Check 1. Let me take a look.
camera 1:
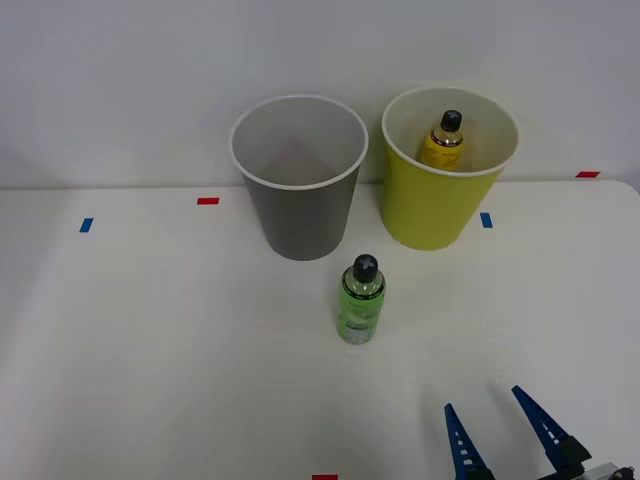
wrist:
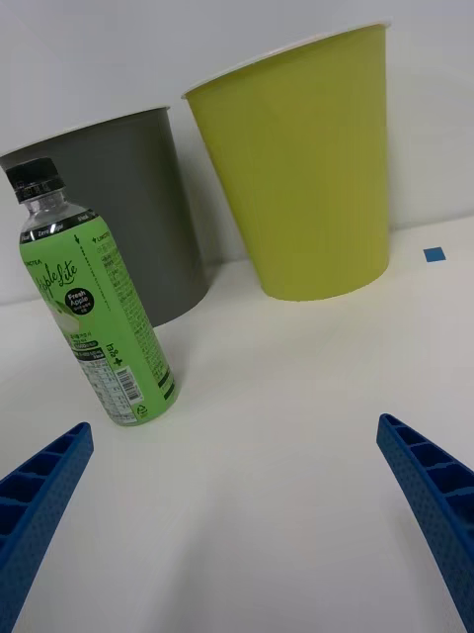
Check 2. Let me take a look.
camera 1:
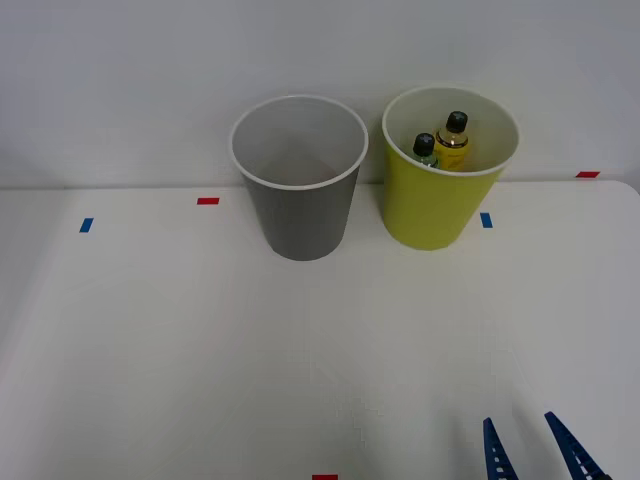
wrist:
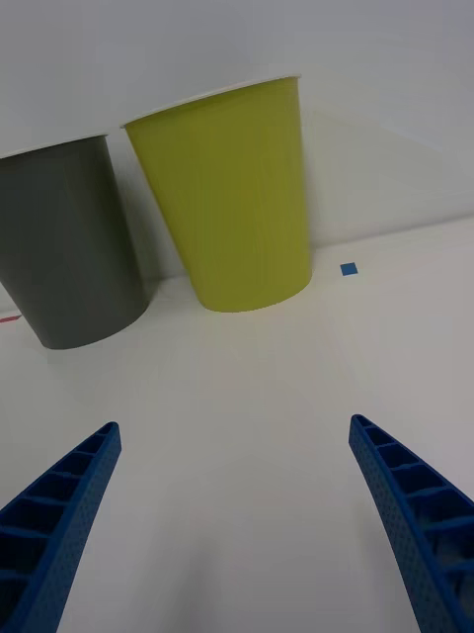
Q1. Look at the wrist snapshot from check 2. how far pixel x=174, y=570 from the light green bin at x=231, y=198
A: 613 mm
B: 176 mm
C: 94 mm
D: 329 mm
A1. D

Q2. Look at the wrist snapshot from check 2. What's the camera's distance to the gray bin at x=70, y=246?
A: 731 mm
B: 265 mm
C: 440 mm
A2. C

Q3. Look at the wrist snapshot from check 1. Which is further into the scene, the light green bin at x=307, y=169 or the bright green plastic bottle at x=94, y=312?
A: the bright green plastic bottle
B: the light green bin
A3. B

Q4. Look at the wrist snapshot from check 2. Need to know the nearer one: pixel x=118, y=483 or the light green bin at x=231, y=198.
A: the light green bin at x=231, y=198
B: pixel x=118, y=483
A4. B

